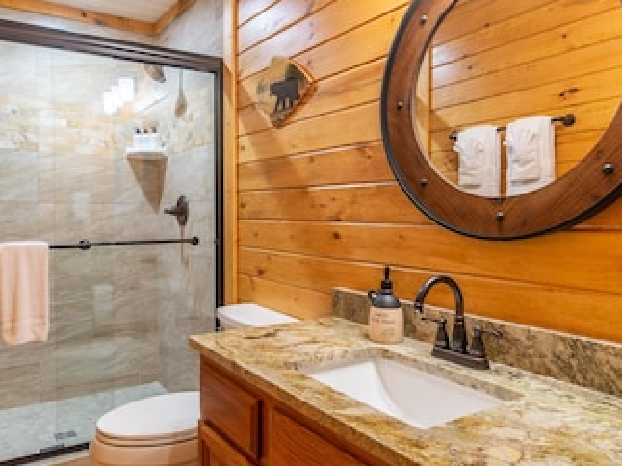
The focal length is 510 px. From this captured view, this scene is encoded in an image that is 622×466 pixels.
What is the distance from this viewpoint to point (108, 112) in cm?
294

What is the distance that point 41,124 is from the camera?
2772 millimetres

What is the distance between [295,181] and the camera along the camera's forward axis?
2033 millimetres

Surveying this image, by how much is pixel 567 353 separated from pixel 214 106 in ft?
6.26

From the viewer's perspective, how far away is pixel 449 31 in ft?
4.65

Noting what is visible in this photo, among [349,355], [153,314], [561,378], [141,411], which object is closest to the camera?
[561,378]

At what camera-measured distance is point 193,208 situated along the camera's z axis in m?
2.70

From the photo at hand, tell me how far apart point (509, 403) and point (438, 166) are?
0.66 metres

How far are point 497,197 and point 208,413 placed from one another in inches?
39.5

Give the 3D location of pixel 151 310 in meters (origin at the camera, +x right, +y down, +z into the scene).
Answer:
(-1.00, 0.48, 3.08)

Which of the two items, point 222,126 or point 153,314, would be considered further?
point 153,314

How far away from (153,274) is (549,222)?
244 cm

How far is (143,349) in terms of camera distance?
3.06m

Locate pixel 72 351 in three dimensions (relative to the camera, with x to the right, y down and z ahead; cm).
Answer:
(-141, 70, 288)

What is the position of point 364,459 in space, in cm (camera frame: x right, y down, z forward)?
(9, 41, 93)

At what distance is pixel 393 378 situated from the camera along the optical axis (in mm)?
1392

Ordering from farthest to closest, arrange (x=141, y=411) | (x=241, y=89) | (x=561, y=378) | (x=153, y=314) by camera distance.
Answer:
1. (x=153, y=314)
2. (x=241, y=89)
3. (x=141, y=411)
4. (x=561, y=378)

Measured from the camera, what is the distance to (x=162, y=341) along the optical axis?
3.00 m

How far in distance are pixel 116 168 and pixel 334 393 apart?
239 centimetres

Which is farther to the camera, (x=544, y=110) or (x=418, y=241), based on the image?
(x=418, y=241)

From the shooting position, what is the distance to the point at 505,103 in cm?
131

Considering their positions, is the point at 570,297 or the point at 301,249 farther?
the point at 301,249

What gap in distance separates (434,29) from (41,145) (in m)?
2.32
